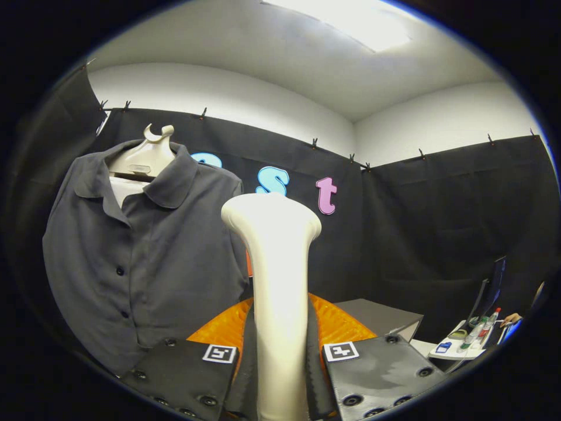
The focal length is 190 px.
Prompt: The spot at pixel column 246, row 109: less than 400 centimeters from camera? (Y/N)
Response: Y

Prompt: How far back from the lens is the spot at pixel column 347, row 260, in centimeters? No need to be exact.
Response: approx. 129 centimeters

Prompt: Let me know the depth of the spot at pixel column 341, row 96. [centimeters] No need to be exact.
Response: approx. 208 centimeters

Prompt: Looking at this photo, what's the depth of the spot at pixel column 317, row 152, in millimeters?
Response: approx. 1363 millimeters

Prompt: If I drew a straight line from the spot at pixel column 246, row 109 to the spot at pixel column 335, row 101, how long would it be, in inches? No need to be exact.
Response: approx. 52 inches

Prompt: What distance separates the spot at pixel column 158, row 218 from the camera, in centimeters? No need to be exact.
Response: approx. 28 centimeters

